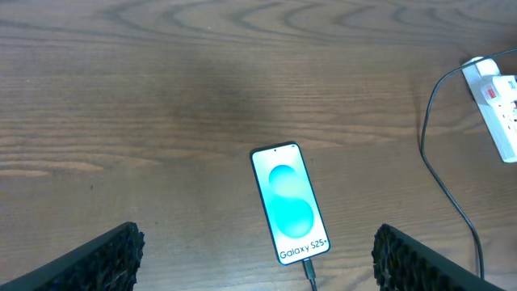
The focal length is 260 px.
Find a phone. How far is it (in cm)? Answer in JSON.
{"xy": [292, 209], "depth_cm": 36.2}
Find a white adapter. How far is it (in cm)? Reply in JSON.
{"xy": [493, 86], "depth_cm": 45.6}
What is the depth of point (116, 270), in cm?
8.1
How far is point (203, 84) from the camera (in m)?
0.405
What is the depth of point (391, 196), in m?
0.407
